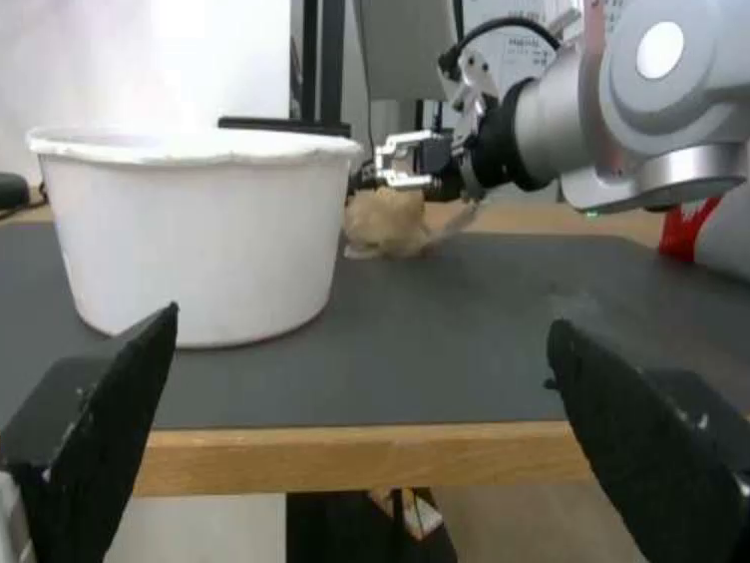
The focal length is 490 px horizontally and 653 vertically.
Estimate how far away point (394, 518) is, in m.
1.356
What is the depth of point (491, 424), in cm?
26.6
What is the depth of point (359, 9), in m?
1.968
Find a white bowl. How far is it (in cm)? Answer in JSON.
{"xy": [215, 222], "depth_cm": 27.7}
